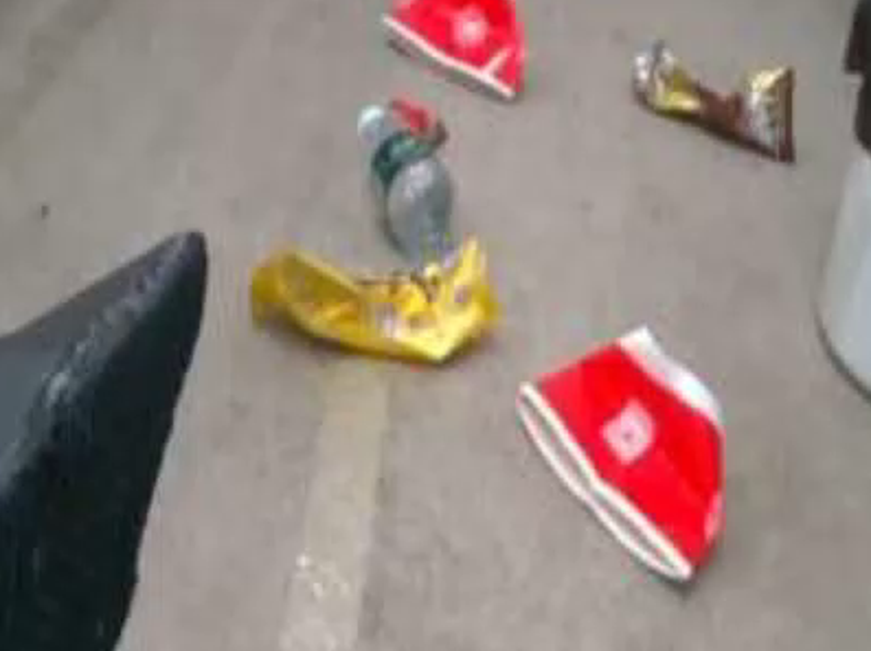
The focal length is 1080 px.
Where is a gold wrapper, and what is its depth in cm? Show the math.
Pixel: (431, 312)
Edges: (255, 313), (494, 299)
Span in pixels = √((494 − 255)² + (313 − 299)²) = 239 px
Real span ≈ 17.4 cm
Depth = focal length × real span / span in pixels = 1080 × 17.4 / 239 = 78.6 cm
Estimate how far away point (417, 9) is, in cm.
118.2
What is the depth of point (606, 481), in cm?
69.6
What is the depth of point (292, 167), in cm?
94.1
